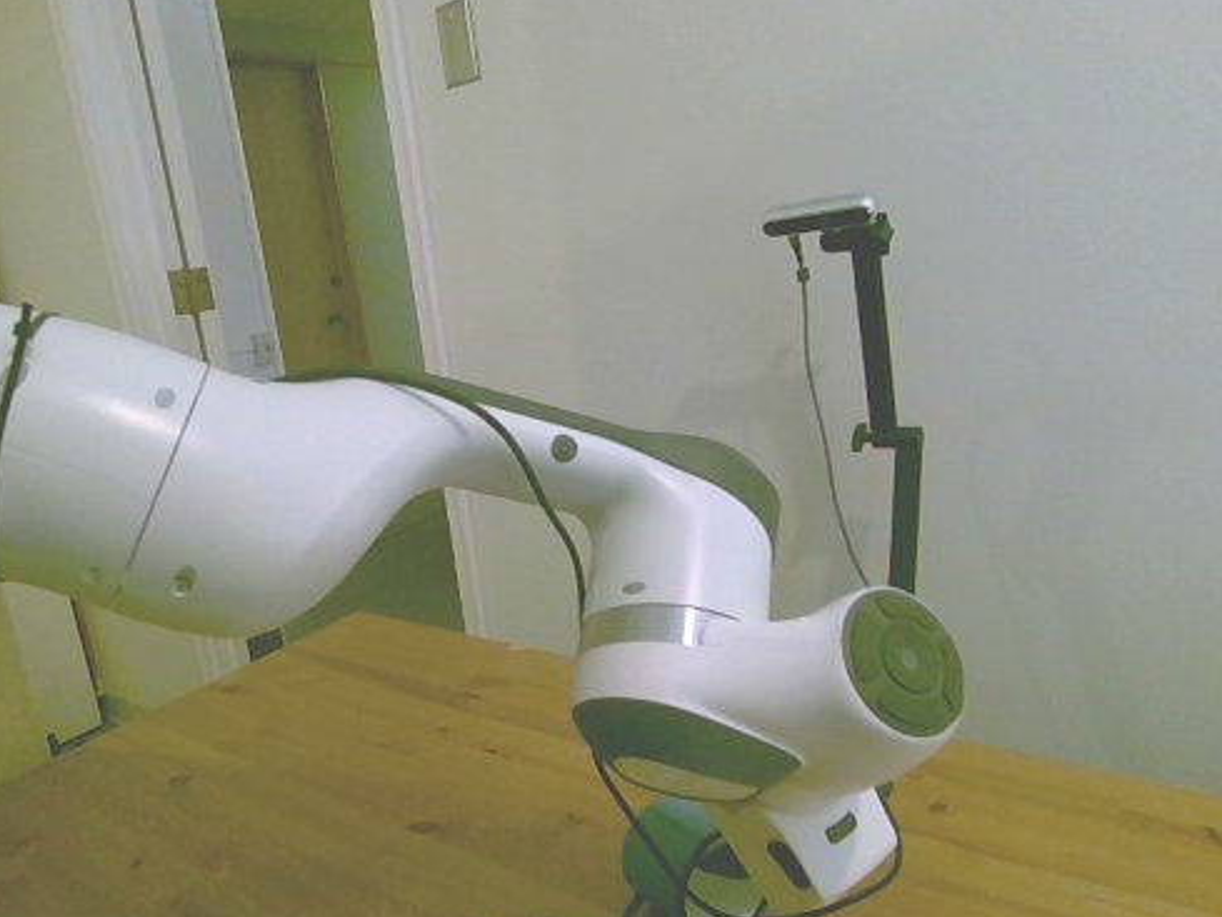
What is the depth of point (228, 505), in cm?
36.1
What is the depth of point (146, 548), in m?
0.36
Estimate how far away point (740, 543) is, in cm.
49.1
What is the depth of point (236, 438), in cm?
36.8
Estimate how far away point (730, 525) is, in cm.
49.1
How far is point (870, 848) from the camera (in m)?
0.55
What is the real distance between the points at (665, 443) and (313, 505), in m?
0.20
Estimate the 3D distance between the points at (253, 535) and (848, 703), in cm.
25.9
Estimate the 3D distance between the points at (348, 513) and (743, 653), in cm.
19.0
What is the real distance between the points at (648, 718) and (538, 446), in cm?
13.7
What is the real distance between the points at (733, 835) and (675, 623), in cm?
23.6
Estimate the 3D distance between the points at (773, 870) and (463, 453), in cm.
33.7
